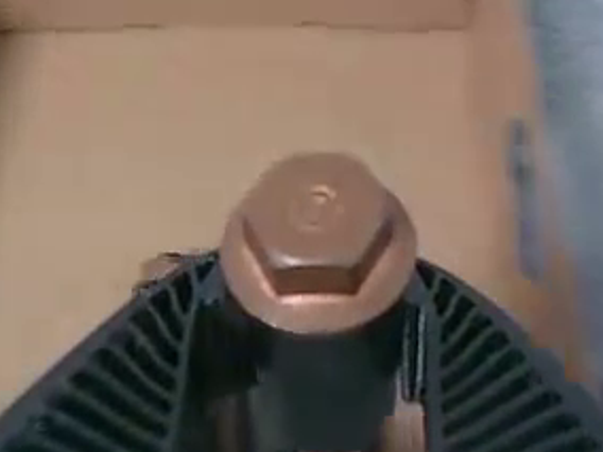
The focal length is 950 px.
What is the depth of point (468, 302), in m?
0.12
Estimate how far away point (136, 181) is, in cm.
32.2
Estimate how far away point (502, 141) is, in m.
0.32
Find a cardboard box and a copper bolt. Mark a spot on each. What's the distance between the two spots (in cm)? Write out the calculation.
Cardboard box: pixel (66, 77), depth ~ 34.5 cm
Copper bolt: pixel (321, 242), depth ~ 10.9 cm
Difference in the image plane ~ 11.0 cm
Depth difference = 34.5 - 10.9 = 23.6 cm
Total distance = sqrt(difference in the image plane**2 + depth difference**2) = sqrt(11.0**2 + 23.6**2) = 26.0 cm
